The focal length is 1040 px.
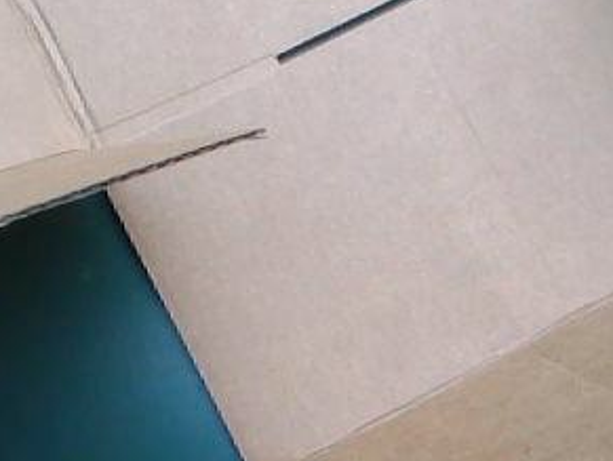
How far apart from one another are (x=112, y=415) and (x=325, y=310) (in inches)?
2.54

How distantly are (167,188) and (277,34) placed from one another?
0.06m

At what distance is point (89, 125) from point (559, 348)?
143 mm

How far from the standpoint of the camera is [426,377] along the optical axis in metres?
0.29

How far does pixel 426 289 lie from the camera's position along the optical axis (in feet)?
0.95

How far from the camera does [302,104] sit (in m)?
0.30

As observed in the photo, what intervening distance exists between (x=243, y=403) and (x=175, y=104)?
0.09m

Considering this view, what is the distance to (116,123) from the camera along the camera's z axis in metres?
0.29

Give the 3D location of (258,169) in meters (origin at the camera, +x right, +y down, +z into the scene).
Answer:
(-0.014, -0.017, 0.293)

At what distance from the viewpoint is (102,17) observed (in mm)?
298

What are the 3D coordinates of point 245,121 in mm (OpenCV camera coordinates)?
(-17, -31, 296)

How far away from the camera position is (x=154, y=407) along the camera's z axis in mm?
278

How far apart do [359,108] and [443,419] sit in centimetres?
9.2

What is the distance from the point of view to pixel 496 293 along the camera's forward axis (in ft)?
0.96

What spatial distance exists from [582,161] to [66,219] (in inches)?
5.77

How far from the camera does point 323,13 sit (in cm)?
30.3

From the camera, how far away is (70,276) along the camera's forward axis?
0.28m

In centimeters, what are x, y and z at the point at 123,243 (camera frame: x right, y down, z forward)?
(-5.1, 0.4, 28.6)
